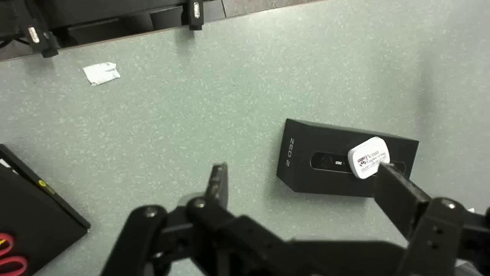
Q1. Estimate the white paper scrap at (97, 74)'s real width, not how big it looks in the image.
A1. approximately 1.0 inches

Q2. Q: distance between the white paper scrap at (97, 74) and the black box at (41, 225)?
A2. approximately 8.5 inches

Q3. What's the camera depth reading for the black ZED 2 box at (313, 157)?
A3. approximately 16.9 inches

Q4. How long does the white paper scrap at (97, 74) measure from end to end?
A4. approximately 1.5 inches

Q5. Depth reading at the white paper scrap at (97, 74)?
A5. approximately 15.0 inches

